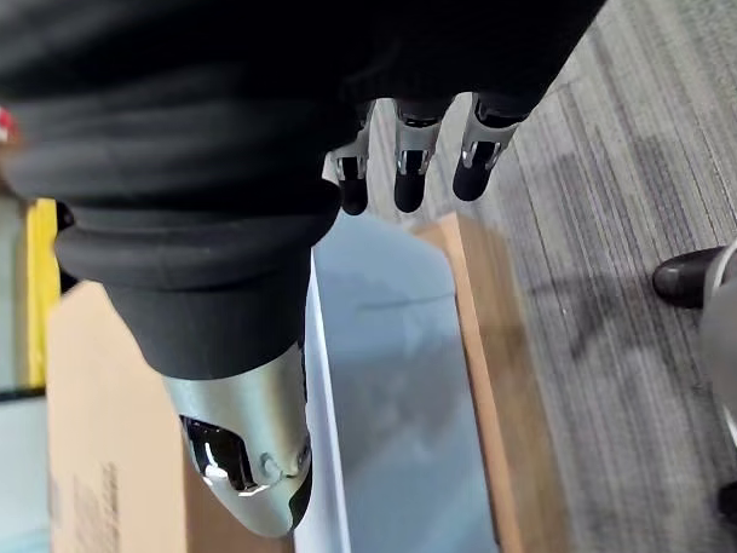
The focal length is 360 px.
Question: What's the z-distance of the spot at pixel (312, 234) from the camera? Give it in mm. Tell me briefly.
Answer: The spot at pixel (312, 234) sits 61 mm from the camera.

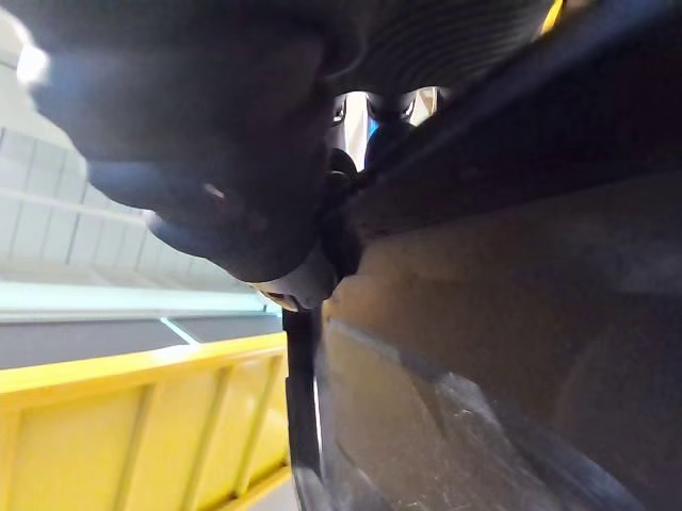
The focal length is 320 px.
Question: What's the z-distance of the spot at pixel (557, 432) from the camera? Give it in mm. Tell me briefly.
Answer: The spot at pixel (557, 432) sits 54 mm from the camera.

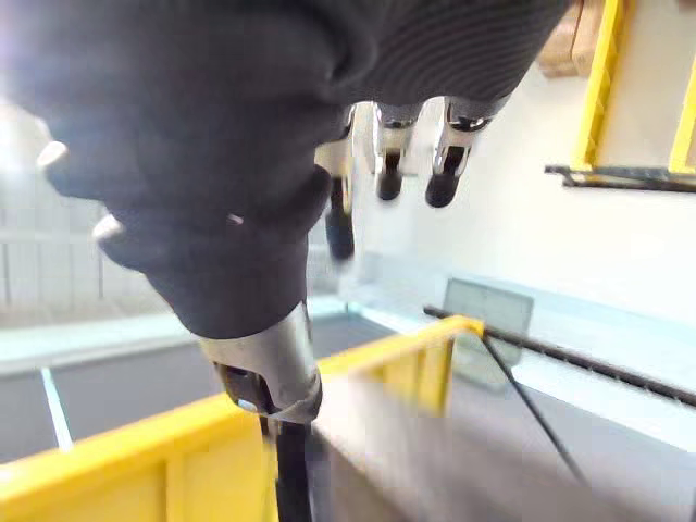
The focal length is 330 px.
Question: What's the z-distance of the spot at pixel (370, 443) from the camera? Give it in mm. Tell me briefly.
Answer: The spot at pixel (370, 443) sits 95 mm from the camera.

